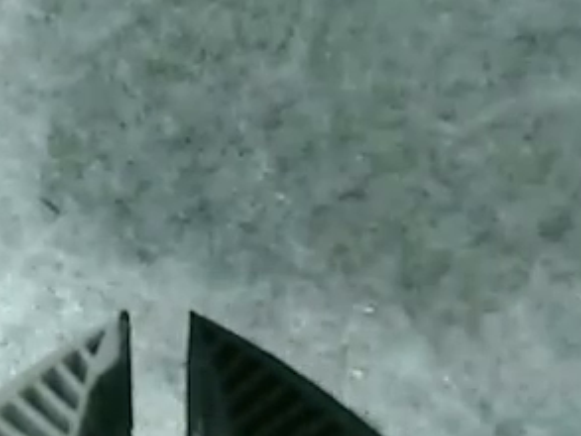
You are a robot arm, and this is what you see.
Where along the depth axis is pixel [121, 379], counting from the camera?
Answer:
4.4 inches.
Give me the range from the camera to pixel [340, 115].
Answer:
4.5 inches.
Along the viewing direction, how far away is pixel [36, 379]?
Answer:
4.1 inches.
need distance pixel [455, 320] to pixel [252, 163]
Answer:
1.3 inches.
What's the camera's distance to pixel [280, 213]?
Answer:
4.6 inches.
Is the separation between pixel [455, 320] and the camera under 3.6 inches? Write 1 for yes and 0 for no.
Answer:
0
How far is pixel [340, 115] to pixel [139, 272]?
Answer:
1.4 inches.
